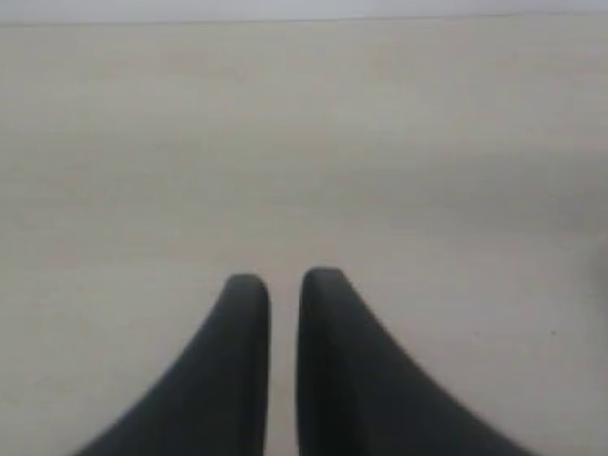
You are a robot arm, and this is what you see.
- point (x=381, y=335) distance from viewpoint: 0.096 metres
- point (x=247, y=0) camera distance: 0.653 metres
- depth margin point (x=433, y=17) over point (x=368, y=442): 0.595 metres
- point (x=247, y=0) distance from point (x=368, y=442): 0.618 metres
- Euclidean distance point (x=381, y=335) to point (x=579, y=120): 0.475 metres
- point (x=80, y=357) distance from lens: 0.368 metres
- point (x=460, y=97) distance from lens: 0.558 metres
